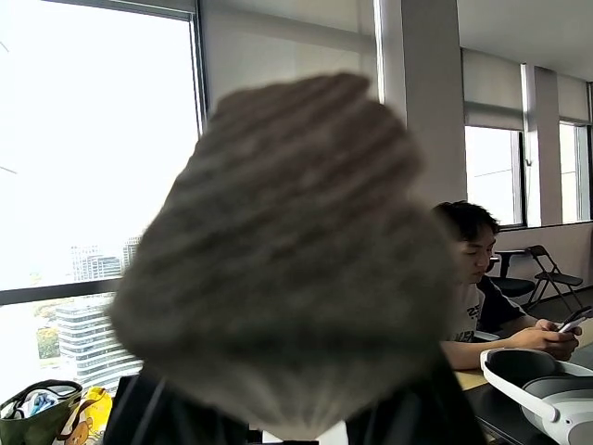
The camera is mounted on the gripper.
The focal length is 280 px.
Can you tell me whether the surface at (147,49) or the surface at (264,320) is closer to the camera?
the surface at (264,320)
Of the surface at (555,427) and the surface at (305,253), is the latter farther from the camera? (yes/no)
no
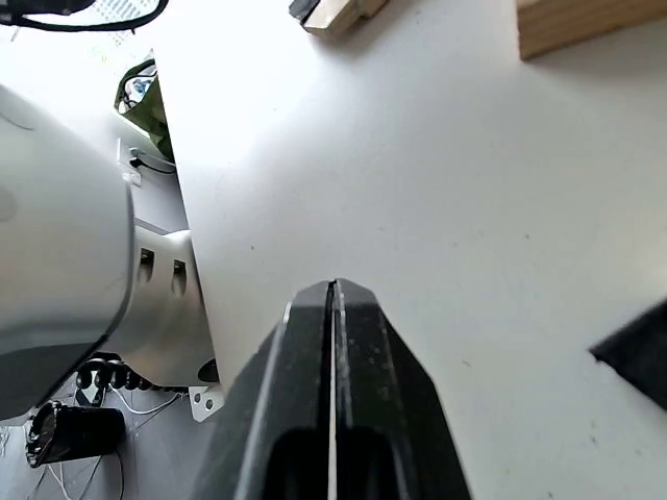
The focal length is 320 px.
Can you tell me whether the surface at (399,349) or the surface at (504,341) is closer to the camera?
the surface at (399,349)
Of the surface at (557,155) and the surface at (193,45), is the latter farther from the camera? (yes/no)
yes
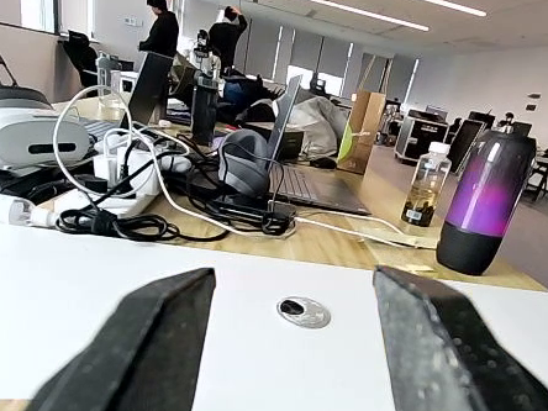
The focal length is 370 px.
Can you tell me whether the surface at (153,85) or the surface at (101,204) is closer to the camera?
the surface at (101,204)
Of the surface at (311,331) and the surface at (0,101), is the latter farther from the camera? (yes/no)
yes
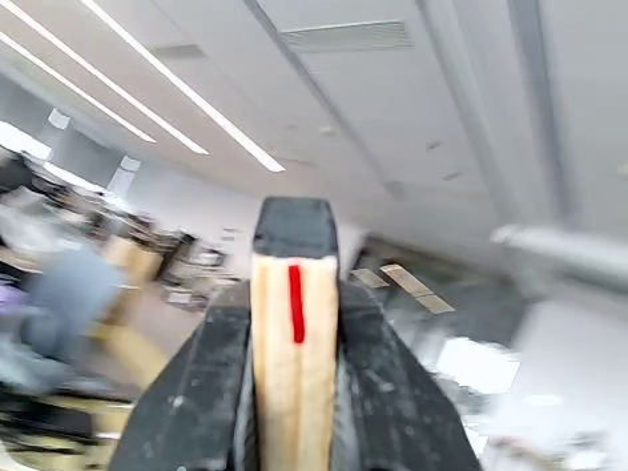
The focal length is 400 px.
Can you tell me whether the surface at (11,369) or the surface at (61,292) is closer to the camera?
the surface at (11,369)
